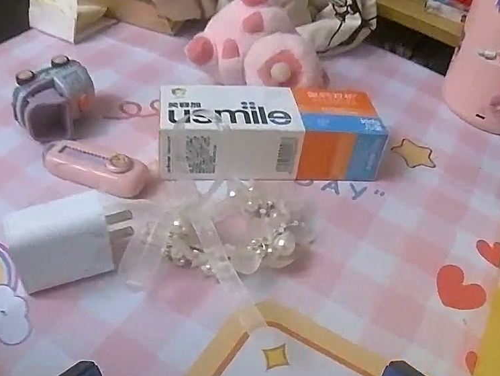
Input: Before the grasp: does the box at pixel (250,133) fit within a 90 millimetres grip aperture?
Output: yes
